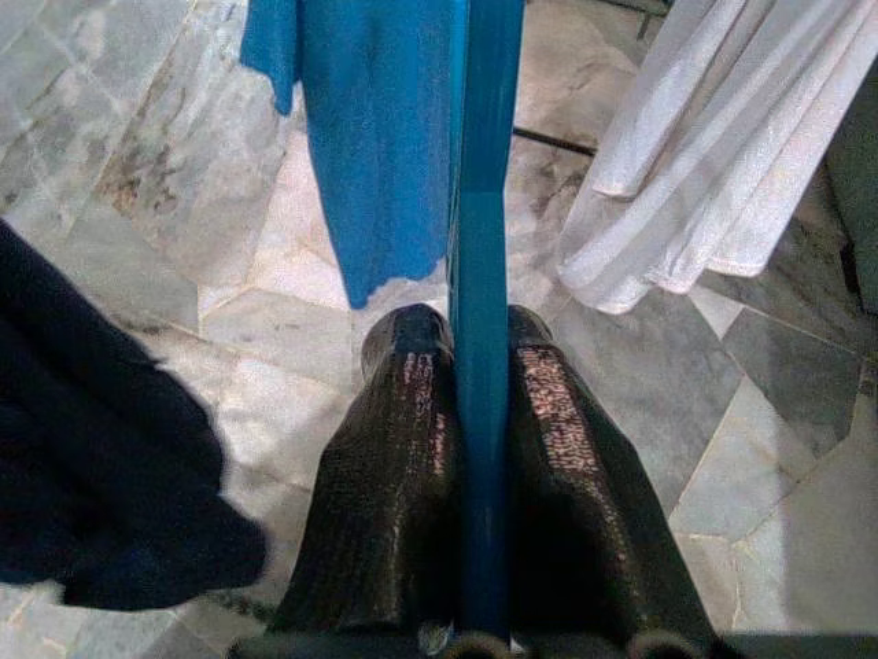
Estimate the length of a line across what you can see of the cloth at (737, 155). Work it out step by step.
True size: about 21.4 cm
Edge pixels: (626, 96), (803, 190)
Size in pixels = sqrt((803 - 626)^2 + (190 - 96)^2) = 200 px
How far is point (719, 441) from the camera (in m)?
0.852
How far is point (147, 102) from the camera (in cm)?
111.1
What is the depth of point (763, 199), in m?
0.537
